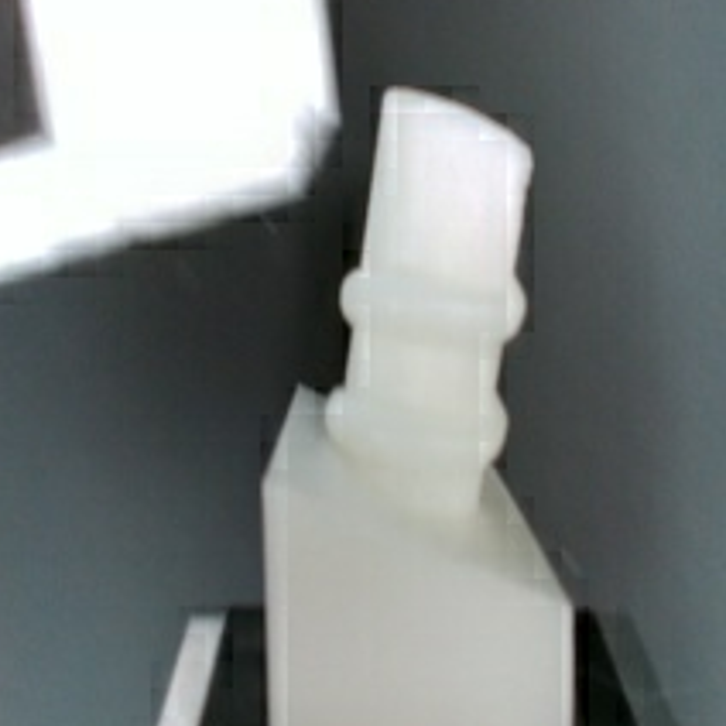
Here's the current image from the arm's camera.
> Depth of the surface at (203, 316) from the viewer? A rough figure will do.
100 millimeters
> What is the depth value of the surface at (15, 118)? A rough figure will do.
98 millimeters
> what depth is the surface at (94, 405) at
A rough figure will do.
102 millimeters
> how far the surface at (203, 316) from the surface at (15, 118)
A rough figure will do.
39 millimeters
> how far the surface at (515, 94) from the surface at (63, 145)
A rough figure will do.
81 millimeters
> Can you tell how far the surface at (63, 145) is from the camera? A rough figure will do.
99 millimeters
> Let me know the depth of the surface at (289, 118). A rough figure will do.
98 millimeters
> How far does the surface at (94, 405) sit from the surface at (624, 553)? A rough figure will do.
100 millimeters
